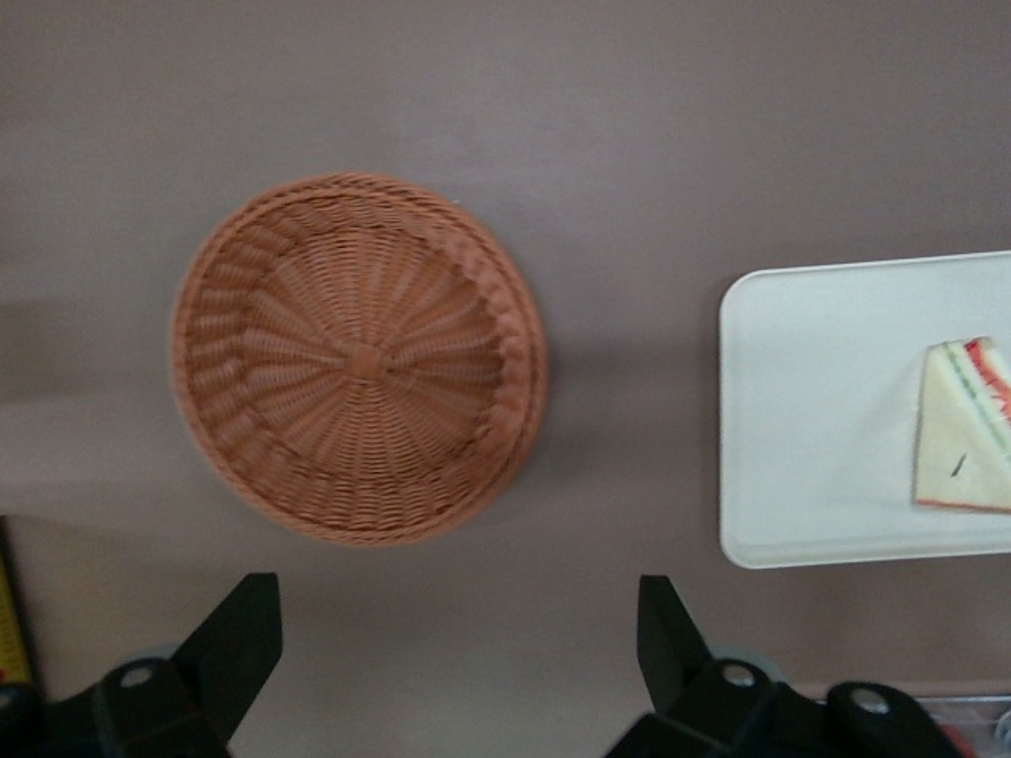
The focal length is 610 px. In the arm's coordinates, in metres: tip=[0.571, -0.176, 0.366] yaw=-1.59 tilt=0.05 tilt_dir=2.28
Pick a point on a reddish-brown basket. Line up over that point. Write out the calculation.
Reddish-brown basket: at (360, 357)
Where the gripper would land: (508, 369)
Offset right in the image ≈ -0.123 m
Offset up in the image ≈ 0.009 m
Image right, in the arm's axes = (cos(yaw), sin(yaw)) = (cos(-1.59), sin(-1.59)) = (-0.019, -1.000)
Image up, in the arm's axes = (-sin(yaw), cos(yaw)) = (1.000, -0.019)
Move = offset right × image right + offset up × image up = -0.123 × (-0.019, -1.000) + 0.009 × (1.000, -0.019) = (0.011, 0.123) m
New position = tip + move = (0.571, -0.176) + (0.011, 0.123) = (0.582, -0.053) m
Distance to move = √(0.011² + 0.123²) = 0.123 m
Lined up before moving (within 0.02 m)? 0.123 ≥ 0.02, so no
